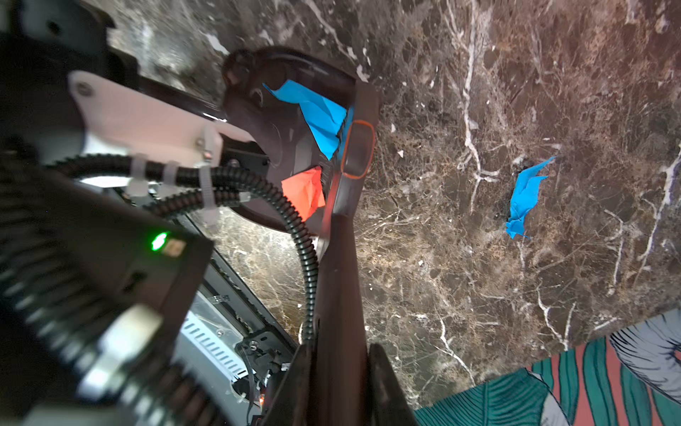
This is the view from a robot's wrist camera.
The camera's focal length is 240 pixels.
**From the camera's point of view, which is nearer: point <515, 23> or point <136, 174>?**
Point <136, 174>

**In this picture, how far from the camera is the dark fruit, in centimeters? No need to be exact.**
The camera can't see the dark fruit from here.

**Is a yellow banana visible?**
No

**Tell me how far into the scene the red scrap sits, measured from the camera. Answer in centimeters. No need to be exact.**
Approximately 27 centimetres

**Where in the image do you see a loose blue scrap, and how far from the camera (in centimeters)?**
<525, 195>, 30 centimetres

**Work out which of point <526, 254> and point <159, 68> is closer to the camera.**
Point <159, 68>

